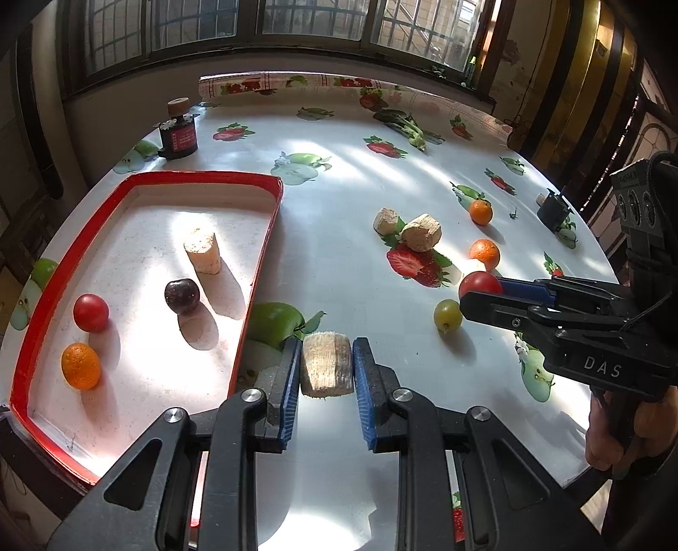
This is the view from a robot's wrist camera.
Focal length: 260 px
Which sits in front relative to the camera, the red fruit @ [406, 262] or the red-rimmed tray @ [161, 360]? the red-rimmed tray
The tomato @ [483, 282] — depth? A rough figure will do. 14 centimeters
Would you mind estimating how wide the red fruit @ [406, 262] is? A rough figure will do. 4 centimeters
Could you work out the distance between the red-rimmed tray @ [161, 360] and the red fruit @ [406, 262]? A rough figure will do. 23 centimeters
